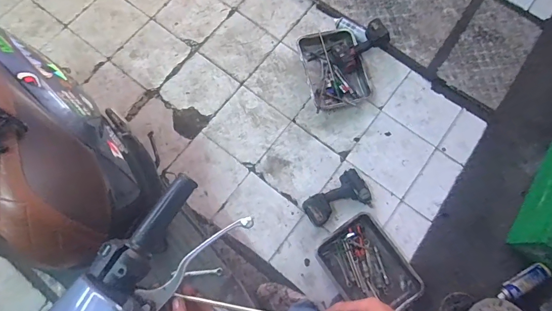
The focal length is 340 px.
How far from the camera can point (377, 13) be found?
5.682 feet

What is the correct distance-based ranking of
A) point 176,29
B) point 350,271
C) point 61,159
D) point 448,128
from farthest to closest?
1. point 176,29
2. point 448,128
3. point 350,271
4. point 61,159

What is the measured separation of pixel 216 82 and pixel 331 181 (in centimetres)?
72.5

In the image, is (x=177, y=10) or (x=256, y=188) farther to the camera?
(x=177, y=10)

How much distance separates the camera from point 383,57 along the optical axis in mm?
1664

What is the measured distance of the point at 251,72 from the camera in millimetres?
1669

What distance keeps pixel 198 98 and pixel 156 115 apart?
0.693ft

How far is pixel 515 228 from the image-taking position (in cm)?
138.9

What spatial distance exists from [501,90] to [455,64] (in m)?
0.249

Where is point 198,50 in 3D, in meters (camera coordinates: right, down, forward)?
(-0.388, -0.526, 1.701)

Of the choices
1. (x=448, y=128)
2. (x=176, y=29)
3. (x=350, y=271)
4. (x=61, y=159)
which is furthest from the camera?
(x=176, y=29)

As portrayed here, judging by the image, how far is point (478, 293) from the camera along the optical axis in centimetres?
140.0

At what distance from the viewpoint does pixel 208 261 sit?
113.4 cm

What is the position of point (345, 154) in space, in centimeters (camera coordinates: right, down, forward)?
(31.7, -0.6, 156.2)

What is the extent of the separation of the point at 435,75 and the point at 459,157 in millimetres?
424

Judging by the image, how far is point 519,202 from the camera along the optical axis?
1502 millimetres

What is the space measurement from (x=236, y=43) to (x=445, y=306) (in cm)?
151.8

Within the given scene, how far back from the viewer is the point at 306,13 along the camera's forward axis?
1775 mm

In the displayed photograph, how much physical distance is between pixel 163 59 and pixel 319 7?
0.853 metres

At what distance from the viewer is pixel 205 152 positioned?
157.1 centimetres

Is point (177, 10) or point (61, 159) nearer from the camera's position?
point (61, 159)

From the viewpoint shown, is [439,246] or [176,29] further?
[176,29]

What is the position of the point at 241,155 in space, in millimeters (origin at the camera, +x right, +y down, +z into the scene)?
(-154, -2, 1544)
